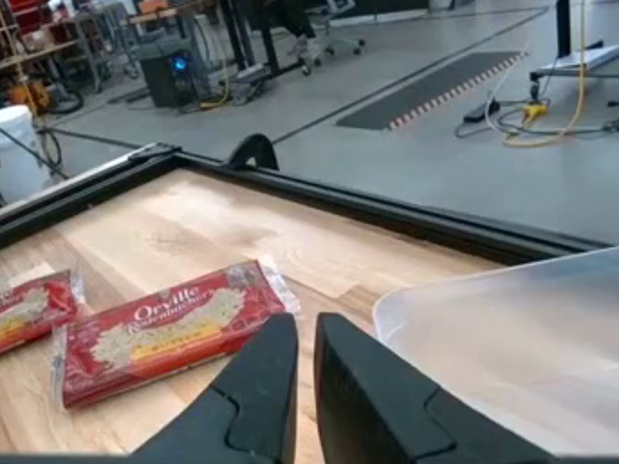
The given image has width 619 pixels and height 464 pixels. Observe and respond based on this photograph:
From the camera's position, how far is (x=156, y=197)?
61.3 centimetres

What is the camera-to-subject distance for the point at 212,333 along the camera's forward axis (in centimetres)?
34.3

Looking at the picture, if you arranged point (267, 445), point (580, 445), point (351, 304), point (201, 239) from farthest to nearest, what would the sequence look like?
point (201, 239)
point (351, 304)
point (580, 445)
point (267, 445)

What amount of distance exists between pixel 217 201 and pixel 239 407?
0.504 meters

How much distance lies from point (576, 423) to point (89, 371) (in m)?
0.251

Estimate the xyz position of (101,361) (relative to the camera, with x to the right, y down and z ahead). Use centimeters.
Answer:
(-12.4, 7.7, 33.5)

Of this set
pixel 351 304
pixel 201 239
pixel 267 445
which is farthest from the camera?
pixel 201 239

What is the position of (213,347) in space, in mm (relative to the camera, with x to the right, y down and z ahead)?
(-56, 67, 333)

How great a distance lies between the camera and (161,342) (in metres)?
0.345

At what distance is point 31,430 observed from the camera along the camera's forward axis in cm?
30.0

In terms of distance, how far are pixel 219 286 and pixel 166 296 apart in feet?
0.121

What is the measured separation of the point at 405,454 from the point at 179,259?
0.418 metres

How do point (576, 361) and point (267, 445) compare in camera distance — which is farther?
point (576, 361)

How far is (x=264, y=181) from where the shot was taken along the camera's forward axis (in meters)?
0.558

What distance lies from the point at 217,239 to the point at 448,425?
42.7 cm

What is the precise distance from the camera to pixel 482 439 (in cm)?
6.4

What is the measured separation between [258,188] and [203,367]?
0.883 feet

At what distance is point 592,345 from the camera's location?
0.282 metres

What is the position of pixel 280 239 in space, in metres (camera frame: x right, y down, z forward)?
(-0.024, 0.006, 0.460)

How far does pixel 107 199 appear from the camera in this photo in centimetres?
63.8

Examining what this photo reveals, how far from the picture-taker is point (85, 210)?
2.048 feet

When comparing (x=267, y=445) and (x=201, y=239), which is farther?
(x=201, y=239)

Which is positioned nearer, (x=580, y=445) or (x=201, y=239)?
(x=580, y=445)
